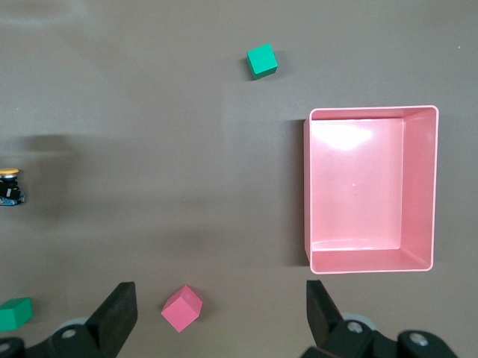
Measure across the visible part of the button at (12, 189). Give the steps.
Actual size: about 8.5 cm
Edges: (12, 168), (12, 206)
Apparent size = 206 - 168 = 38 px
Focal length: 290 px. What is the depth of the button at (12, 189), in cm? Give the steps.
Distance = focal length * actual size / apparent size = 290 * 8.5 / 38 = 64.9 cm
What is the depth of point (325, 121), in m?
0.63
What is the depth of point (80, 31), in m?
0.62
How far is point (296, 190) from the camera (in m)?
0.65
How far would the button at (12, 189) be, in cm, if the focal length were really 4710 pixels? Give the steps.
Distance = focal length * actual size / apparent size = 4710 * 8.5 / 38 = 1053.6 cm
